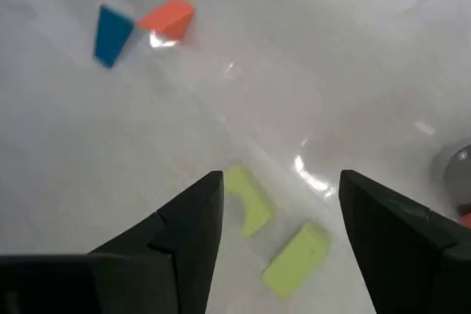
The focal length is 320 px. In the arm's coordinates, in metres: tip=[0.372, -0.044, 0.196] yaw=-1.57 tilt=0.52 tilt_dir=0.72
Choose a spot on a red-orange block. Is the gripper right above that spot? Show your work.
Red-orange block: pixel (167, 20)
Spot straight below the gripper: (346, 159)
Gap right in the picture ~ -0.168 m
Gap up in the picture ~ 0.134 m
Picture right, in the arm's axes = (cos(yaw), sin(yaw)) = (cos(-1.57), sin(-1.57)) = (0.001, -1.000)
Picture up, in the arm's axes = (-sin(yaw), cos(yaw)) = (1.000, 0.001)
Move = gap right * picture right + gap up * picture up = -0.168 * (0.001, -1.000) + 0.134 * (1.000, 0.001) = (0.134, 0.168) m
Target = tip + move = (0.372, -0.044) + (0.134, 0.168) = (0.506, 0.124) m
Length of the move = sqrt(0.134**2 + 0.168**2) = 0.215 m
Lined up (within 0.02 m)? 0.215 >= 0.02, so no
